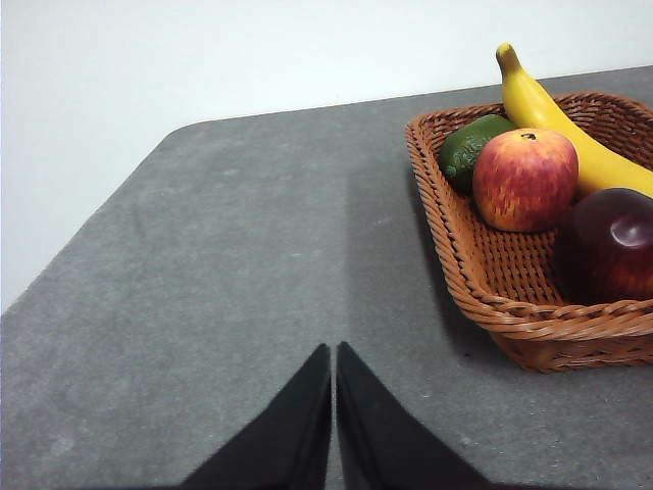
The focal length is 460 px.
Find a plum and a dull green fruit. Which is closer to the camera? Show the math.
Plum: pixel (611, 246), depth ≈ 23.0 cm
Dull green fruit: pixel (471, 148), depth ≈ 37.2 cm
Compare the depths: 23.0 < 37.2
Closer to the camera: plum
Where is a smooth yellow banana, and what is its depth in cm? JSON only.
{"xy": [556, 116], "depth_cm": 37.1}
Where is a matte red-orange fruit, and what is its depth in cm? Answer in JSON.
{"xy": [525, 179], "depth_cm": 30.7}
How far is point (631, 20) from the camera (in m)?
0.642
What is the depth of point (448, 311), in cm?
29.8
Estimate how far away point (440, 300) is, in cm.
30.7
